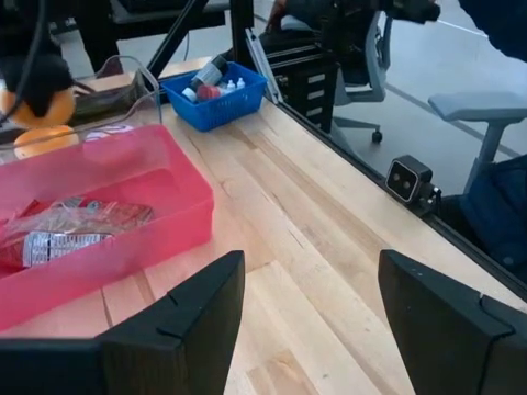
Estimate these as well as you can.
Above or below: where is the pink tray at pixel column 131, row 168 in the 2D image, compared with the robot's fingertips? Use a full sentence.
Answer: In the 2D image, the pink tray at pixel column 131, row 168 is above the robot's fingertips.
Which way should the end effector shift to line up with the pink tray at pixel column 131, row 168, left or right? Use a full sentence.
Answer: With the gripper as reference, the pink tray sits to the left.
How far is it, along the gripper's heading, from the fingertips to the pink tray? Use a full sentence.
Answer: Moving straight along its axis, the tool tip reaches the level of the pink tray after 37.9 centimetres.
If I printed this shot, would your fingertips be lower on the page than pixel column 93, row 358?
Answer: No.
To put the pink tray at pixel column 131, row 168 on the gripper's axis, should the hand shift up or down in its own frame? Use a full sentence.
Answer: For pointing at the pink tray at pixel column 131, row 168, the required vertical shift in the gripper's own frame is down.
